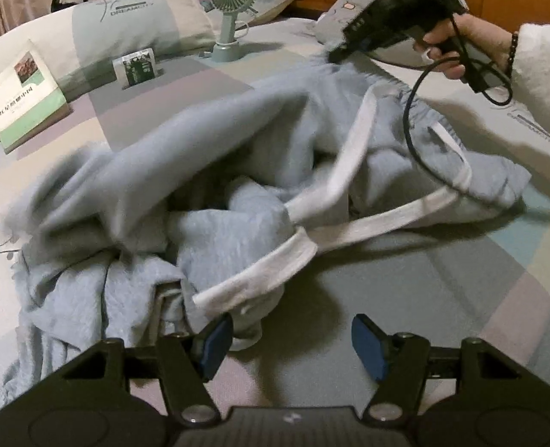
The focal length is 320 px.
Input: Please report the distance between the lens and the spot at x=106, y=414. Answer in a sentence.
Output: The spot at x=106, y=414 lies at roughly 5 centimetres from the camera.
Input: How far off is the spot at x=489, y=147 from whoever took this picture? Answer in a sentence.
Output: The z-distance from the camera to the spot at x=489, y=147 is 35 centimetres.
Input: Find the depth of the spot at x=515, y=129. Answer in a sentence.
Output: The camera depth at the spot at x=515, y=129 is 39 centimetres.
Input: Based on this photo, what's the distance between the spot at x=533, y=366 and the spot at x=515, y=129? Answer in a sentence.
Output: The 3D distance between the spot at x=533, y=366 and the spot at x=515, y=129 comes to 39 centimetres.
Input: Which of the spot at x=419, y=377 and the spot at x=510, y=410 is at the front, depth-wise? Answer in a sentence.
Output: Of the two, the spot at x=419, y=377 and the spot at x=510, y=410, the one nearest the camera is the spot at x=510, y=410.
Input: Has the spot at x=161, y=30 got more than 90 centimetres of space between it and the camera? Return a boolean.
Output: False
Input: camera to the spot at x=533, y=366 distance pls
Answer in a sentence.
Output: The spot at x=533, y=366 is at a depth of 17 centimetres.
